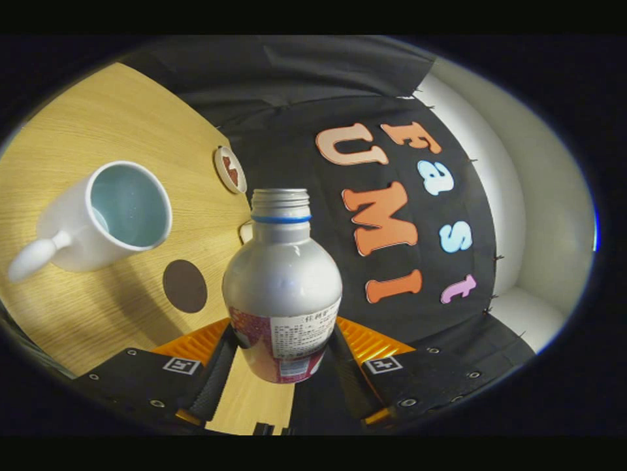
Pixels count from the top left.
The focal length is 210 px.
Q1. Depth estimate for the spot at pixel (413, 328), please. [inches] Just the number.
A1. 32.1

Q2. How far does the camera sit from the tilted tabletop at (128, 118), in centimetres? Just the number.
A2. 18.2

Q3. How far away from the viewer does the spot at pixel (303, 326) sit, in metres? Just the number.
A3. 0.099

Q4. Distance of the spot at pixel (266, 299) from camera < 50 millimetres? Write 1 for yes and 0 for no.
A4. 0

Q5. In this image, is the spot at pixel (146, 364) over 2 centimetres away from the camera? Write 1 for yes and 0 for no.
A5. 1

